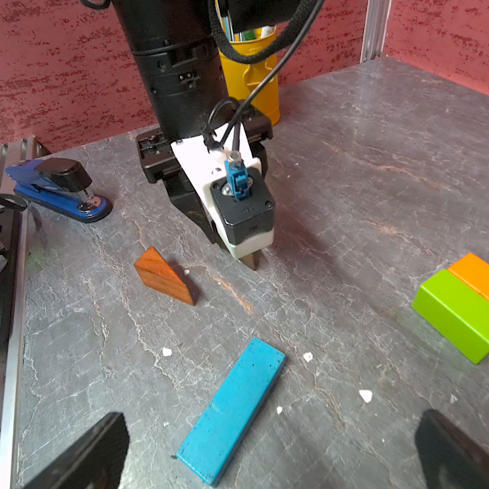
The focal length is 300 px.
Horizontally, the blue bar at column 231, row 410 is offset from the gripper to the left.
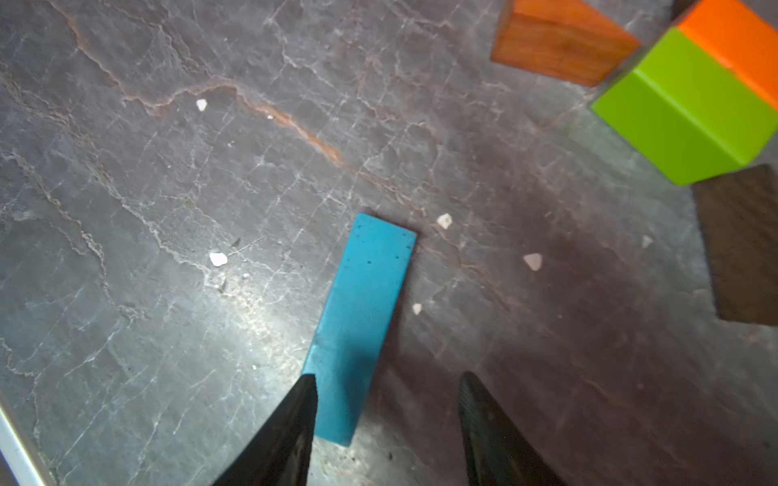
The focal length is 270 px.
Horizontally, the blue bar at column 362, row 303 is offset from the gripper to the left.
